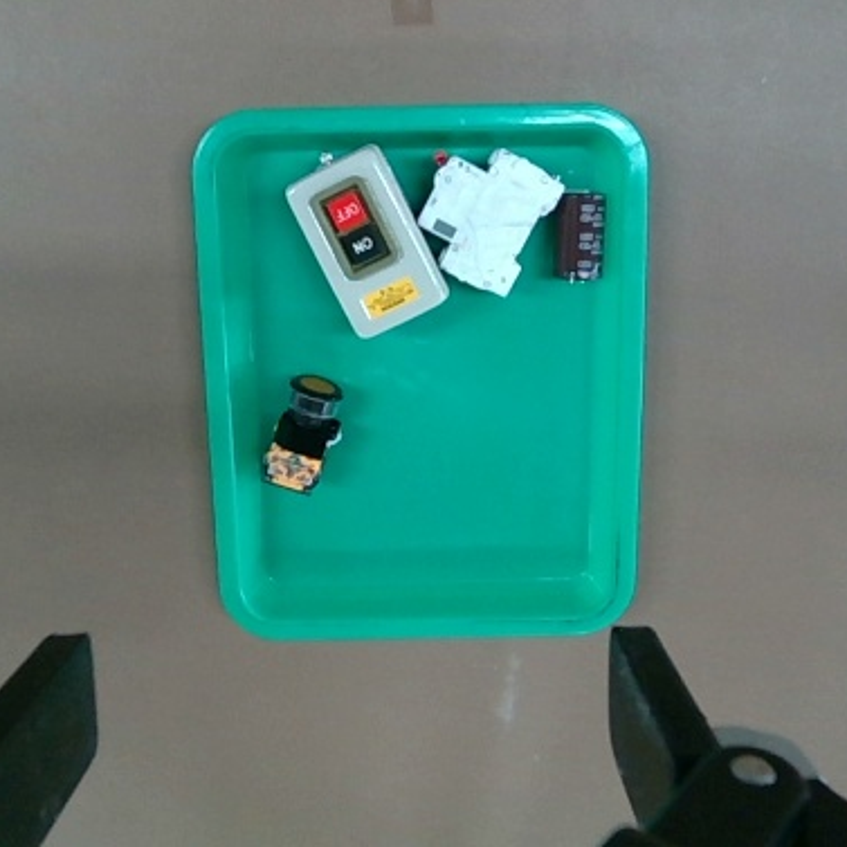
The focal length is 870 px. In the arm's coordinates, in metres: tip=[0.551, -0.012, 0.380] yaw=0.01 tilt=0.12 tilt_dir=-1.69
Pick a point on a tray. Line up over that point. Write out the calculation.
Tray: pixel (472, 511)
Going straight down, the gripper lands at: (402, 305)
Offset right in the picture ≈ 0.043 m
Offset up in the picture ≈ -0.146 m
Picture right, in the arm's axes = (cos(yaw), sin(yaw)) = (cos(0.01), sin(0.01)) = (1.000, 0.010)
Picture up, in the arm's axes = (-sin(yaw), cos(yaw)) = (-0.010, 1.000)
Move = offset right · picture right + offset up · picture up = 0.043 · (1.000, 0.010) + (-0.146) · (-0.010, 1.000) = (0.044, -0.146) m
Target = tip + move = (0.551, -0.012) + (0.044, -0.146) = (0.595, -0.158) m
Distance to move = √(0.044² + (-0.146)²) = 0.152 m
Lined up already (within 0.02 m)? 0.152 ≥ 0.02, so no
